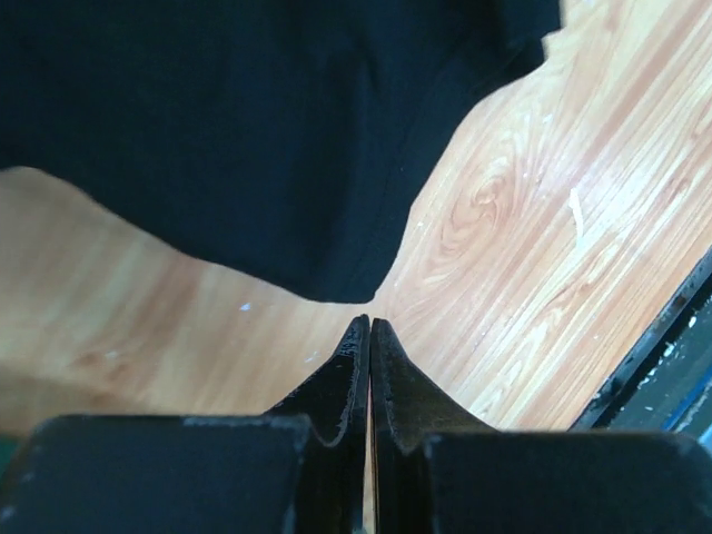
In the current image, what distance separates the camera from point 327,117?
16.9cm

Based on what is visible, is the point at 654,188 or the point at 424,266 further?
the point at 654,188

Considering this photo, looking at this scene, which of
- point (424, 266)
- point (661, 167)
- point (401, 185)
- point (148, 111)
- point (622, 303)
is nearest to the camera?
point (148, 111)

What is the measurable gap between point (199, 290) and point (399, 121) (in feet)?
0.322

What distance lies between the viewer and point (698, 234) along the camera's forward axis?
0.890 ft

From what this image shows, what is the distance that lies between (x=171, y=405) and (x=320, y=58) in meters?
0.148

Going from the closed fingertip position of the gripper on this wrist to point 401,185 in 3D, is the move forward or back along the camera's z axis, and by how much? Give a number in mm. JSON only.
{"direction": "forward", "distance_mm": 42}

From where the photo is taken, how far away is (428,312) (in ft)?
0.745

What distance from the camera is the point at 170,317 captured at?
0.184 m

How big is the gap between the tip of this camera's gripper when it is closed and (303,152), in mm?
68

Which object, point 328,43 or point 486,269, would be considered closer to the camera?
point 328,43

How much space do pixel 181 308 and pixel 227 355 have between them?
2.9 centimetres

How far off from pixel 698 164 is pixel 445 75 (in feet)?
0.541

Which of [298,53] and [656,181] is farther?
[656,181]

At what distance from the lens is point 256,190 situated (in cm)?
17.2

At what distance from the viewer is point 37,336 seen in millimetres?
170

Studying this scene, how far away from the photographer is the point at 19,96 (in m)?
0.138

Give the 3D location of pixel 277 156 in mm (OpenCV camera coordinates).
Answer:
(-27, -39, 169)

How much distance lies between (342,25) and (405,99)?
0.034 metres

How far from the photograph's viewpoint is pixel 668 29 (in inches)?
8.04

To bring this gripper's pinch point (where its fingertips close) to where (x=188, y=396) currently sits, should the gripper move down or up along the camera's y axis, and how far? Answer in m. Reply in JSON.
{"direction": "down", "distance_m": 0.035}

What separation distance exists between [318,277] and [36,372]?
10.7 centimetres

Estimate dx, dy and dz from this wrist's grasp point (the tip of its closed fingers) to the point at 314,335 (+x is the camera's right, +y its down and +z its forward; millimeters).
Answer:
(-23, 11, 61)

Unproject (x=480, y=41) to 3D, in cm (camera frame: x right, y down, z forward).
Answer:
(4.5, -8.1, 17.1)

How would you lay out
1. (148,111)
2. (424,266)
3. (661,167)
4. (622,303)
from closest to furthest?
(148,111), (424,266), (661,167), (622,303)

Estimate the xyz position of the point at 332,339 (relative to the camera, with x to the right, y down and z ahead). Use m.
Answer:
(-0.010, 0.032, 0.215)

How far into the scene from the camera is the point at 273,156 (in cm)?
16.9
